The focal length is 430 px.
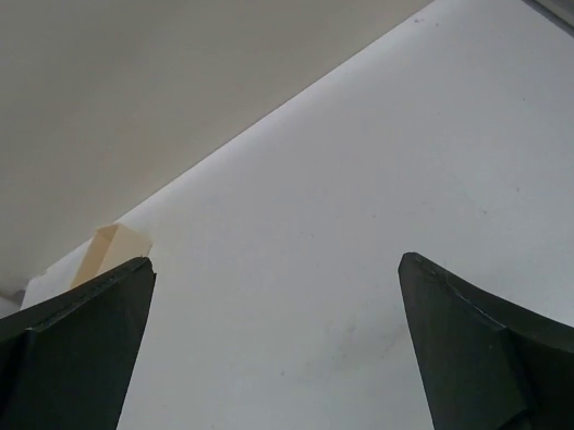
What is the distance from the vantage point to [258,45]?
26.09 inches

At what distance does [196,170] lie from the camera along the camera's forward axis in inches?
31.48

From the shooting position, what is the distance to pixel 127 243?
71.9 centimetres

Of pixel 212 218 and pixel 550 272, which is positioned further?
pixel 212 218

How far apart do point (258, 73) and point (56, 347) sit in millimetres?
660

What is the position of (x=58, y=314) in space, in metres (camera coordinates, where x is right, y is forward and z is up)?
(-0.050, 0.094, -0.022)

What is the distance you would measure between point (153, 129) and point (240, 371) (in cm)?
44.8

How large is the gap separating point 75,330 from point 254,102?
67.5cm

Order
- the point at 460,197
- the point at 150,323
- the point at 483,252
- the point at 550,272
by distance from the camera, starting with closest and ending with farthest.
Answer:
1. the point at 550,272
2. the point at 483,252
3. the point at 460,197
4. the point at 150,323

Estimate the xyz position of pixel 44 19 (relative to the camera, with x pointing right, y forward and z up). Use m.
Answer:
(-0.338, 0.591, 0.273)

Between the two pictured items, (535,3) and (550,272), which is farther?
(535,3)

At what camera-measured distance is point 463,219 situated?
433mm

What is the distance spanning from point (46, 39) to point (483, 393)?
0.714 meters

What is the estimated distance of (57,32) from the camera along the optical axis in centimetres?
60.7

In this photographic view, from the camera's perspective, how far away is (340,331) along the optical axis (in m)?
0.450

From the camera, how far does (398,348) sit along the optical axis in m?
0.404

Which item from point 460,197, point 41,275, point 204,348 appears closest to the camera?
point 460,197

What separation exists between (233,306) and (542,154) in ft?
1.297

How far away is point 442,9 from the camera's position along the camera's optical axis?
2.039ft

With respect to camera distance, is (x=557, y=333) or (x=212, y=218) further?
(x=212, y=218)

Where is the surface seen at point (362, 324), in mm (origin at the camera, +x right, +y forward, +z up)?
(77, 439, -112)

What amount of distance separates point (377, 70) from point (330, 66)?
96 millimetres

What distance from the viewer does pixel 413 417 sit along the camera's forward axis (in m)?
0.366
